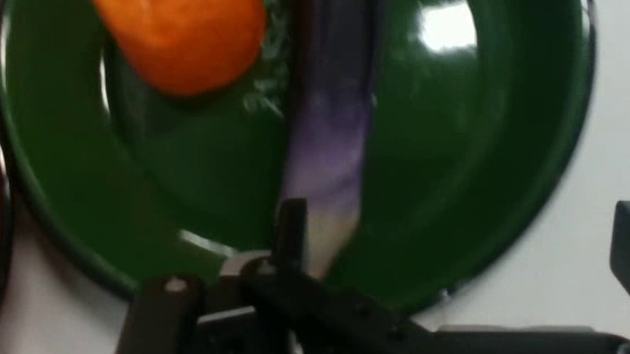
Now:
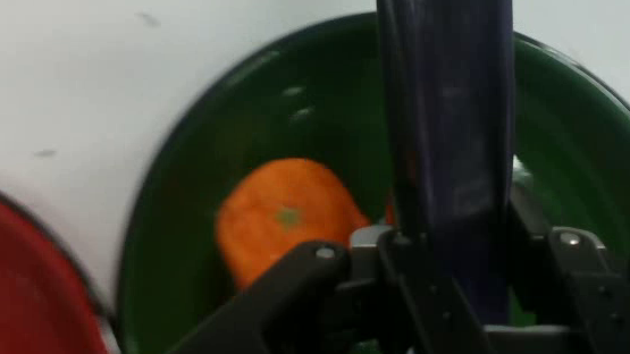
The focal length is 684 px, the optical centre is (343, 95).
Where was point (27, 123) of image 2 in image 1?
out of view
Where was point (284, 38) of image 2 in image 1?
out of view
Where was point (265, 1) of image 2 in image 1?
out of view
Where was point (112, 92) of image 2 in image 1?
out of view
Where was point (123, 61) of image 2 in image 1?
out of view
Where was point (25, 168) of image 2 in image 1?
out of view
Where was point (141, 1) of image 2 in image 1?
out of view
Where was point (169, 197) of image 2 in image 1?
out of view
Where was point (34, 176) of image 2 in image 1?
out of view
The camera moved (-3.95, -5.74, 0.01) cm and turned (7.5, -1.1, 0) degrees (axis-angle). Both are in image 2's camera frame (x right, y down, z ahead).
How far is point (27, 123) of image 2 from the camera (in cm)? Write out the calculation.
In image 1: out of view, so can't triangulate
Depth ~ 31.4 cm
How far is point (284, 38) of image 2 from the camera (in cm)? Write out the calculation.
In image 1: out of view, so can't triangulate
Depth ~ 29.0 cm
